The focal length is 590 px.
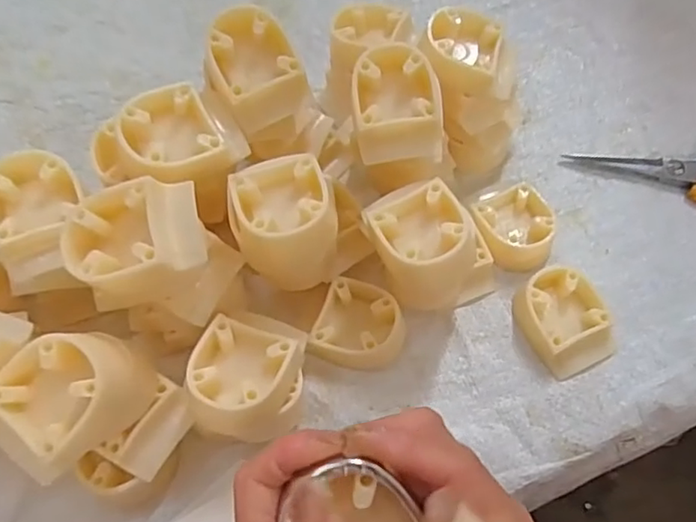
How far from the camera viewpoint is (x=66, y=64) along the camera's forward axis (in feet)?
1.533

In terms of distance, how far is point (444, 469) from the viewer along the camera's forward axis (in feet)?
0.647

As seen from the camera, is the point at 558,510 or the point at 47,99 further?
the point at 558,510

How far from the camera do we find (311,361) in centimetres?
35.1

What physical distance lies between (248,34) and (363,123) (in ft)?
0.264

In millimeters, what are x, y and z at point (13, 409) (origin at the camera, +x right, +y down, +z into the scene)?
(-146, 66, 271)

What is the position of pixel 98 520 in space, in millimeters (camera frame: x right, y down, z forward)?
(-127, 134, 312)

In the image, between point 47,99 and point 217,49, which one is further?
point 47,99

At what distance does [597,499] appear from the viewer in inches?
37.85

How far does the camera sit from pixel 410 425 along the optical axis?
0.233 metres

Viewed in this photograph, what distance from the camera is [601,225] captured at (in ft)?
1.276

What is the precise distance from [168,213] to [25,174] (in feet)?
0.303

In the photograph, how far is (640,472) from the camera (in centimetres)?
97.0

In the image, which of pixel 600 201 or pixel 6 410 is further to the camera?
pixel 600 201

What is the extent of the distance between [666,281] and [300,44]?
12.58 inches

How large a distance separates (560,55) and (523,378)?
0.879ft

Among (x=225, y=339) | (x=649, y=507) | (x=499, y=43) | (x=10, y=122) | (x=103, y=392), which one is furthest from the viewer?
(x=649, y=507)

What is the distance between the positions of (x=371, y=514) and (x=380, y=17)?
31.9cm

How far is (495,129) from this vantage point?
15.21 inches

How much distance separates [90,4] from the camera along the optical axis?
0.497m

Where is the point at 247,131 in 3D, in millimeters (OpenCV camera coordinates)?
(-55, -72, 343)

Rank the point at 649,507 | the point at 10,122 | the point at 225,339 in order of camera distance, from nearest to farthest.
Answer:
the point at 225,339 < the point at 10,122 < the point at 649,507

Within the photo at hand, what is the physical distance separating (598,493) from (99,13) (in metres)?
0.978
